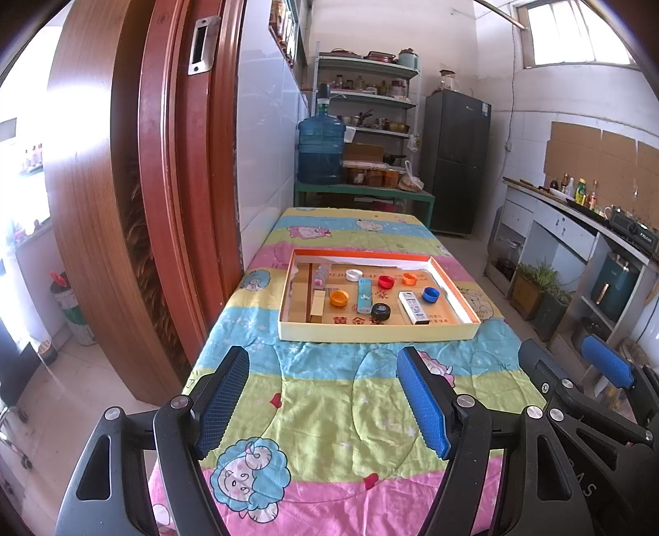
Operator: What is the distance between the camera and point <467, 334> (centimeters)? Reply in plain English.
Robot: Point <467, 334> lies at roughly 34.5 centimeters from the camera.
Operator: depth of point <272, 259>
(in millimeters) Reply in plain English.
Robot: Point <272, 259> appears at a camera distance of 543 millimeters.
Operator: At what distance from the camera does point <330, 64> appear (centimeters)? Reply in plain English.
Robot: The estimated depth of point <330, 64> from the camera is 181.4 centimeters.
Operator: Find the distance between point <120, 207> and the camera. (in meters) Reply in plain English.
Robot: The camera is separated from point <120, 207> by 0.342 meters.
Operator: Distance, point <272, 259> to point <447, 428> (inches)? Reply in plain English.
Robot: The distance from point <272, 259> to point <447, 428> is 20.1 inches.
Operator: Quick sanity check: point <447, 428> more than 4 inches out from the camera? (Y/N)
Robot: N
